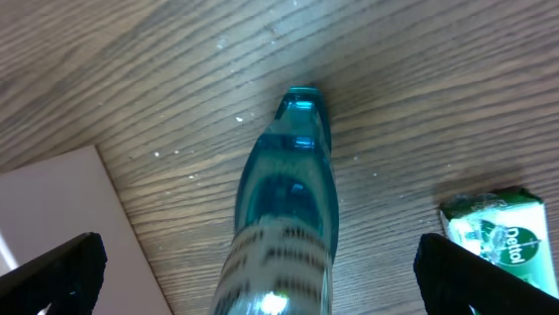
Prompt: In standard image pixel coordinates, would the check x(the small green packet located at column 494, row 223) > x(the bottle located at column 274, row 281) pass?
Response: Yes.

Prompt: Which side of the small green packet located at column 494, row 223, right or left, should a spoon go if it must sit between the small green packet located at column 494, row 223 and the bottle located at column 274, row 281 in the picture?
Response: Left.

